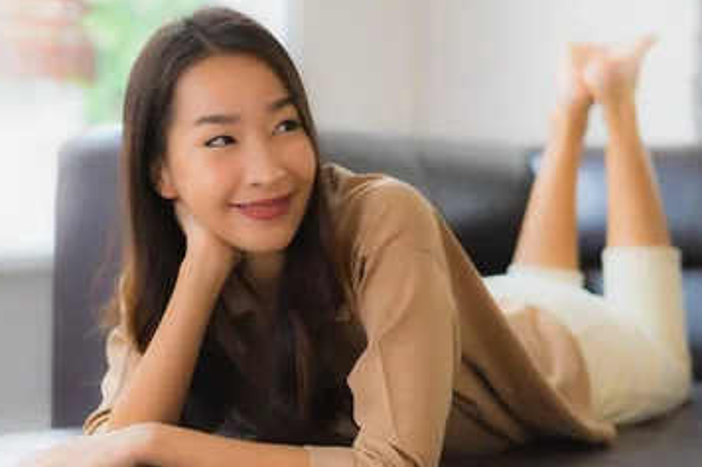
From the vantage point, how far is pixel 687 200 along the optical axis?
10.4ft

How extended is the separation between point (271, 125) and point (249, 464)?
41 cm

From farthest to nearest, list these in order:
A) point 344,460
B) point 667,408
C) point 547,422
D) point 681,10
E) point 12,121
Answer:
point 681,10 > point 12,121 > point 667,408 > point 547,422 > point 344,460

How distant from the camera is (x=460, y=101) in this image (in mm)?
4314

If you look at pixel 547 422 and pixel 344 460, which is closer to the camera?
pixel 344 460

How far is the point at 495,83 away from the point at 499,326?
2.24m

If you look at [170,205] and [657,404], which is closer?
[170,205]

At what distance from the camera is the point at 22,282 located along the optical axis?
3132 millimetres

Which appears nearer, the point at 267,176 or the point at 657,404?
the point at 267,176

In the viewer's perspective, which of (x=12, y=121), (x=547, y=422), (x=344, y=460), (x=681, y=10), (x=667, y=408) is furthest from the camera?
(x=681, y=10)

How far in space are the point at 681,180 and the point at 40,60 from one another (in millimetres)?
1348

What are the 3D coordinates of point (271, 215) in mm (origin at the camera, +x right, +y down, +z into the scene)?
(-95, -21, 1868)

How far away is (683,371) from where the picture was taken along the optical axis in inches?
108

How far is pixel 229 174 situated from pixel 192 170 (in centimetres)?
5

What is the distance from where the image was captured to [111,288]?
8.14 feet

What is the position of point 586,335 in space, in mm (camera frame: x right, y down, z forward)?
(400, 174, 2661)

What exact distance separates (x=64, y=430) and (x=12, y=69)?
3.54 feet

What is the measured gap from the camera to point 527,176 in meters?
3.37

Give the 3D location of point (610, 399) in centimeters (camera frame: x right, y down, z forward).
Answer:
(42, 27, 255)

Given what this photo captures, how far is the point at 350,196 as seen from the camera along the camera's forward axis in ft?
6.50

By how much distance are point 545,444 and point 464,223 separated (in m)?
0.87

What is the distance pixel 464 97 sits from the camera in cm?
431

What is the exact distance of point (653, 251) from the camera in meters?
2.93
